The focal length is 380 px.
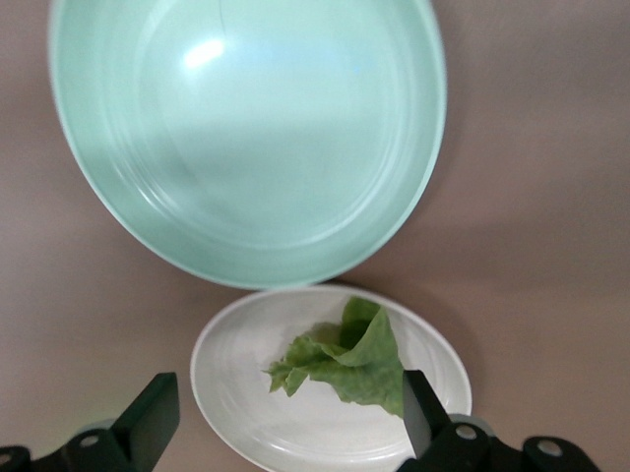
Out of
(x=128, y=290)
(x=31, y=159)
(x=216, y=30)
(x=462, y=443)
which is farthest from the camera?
(x=128, y=290)

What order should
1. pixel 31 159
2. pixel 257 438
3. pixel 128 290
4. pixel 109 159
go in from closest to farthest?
pixel 109 159, pixel 31 159, pixel 128 290, pixel 257 438

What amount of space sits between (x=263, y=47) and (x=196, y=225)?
0.106m

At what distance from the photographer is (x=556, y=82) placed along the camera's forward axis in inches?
7.27

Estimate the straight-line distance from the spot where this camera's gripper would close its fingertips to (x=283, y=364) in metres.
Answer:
0.121

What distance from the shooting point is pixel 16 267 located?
28.9 cm

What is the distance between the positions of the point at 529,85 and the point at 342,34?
9.6 cm

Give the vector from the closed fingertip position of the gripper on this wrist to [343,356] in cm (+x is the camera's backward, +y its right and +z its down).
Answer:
(-7.8, 2.7, 1.6)

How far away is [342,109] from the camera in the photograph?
19.1 cm

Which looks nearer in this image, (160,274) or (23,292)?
(160,274)

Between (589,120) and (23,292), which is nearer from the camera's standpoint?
(589,120)

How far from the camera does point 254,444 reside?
0.311m

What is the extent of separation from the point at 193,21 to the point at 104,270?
18.7 cm

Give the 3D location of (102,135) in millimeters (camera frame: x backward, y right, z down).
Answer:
(-203, -115, -55)

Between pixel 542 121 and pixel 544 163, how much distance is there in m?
0.023

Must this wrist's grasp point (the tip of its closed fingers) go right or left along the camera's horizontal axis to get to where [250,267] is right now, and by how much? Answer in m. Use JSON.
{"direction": "left", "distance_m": 0.029}

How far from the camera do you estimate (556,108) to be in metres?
0.190

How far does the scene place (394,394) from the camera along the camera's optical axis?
0.872ft

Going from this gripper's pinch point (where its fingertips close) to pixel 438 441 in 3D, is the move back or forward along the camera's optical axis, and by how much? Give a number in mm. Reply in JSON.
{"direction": "back", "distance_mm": 62}

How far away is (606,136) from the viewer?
0.192 m

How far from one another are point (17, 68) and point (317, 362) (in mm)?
258

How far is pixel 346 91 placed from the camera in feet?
0.612

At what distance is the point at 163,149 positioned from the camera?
0.694 feet

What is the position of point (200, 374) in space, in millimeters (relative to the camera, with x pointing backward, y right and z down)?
(-277, -85, 100)

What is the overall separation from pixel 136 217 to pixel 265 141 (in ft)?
0.286

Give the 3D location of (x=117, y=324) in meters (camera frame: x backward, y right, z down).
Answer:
(-0.300, -0.158, 0.069)

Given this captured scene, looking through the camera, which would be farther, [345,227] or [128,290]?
[128,290]
